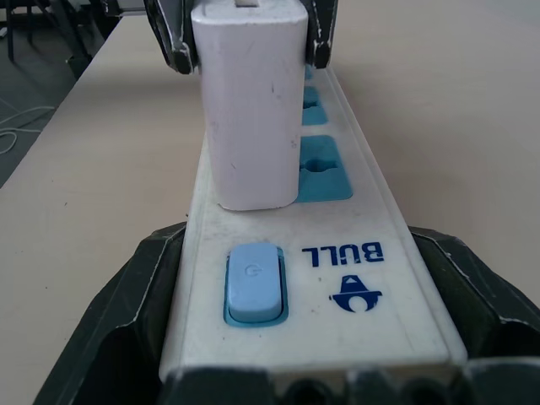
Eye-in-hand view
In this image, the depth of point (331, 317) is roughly 6.5 cm.
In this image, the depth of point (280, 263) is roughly 7.3 cm.
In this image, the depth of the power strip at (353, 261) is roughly 7.3 cm.
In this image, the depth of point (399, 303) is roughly 6.6 cm.
